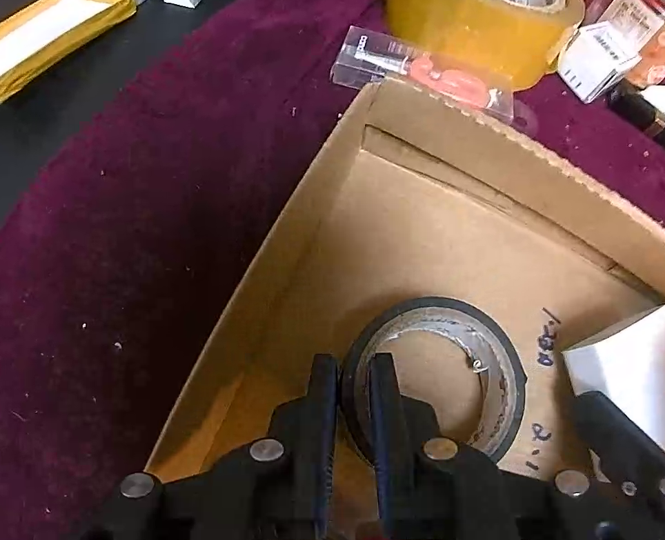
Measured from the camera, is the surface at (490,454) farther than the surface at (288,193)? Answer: no
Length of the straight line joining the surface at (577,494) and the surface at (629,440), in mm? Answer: Approximately 62mm.
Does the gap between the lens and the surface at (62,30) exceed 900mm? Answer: no
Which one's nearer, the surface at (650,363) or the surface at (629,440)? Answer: the surface at (629,440)
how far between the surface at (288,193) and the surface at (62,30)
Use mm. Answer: Straight line: 727mm.
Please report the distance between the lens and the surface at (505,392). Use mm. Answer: Close to 121mm.
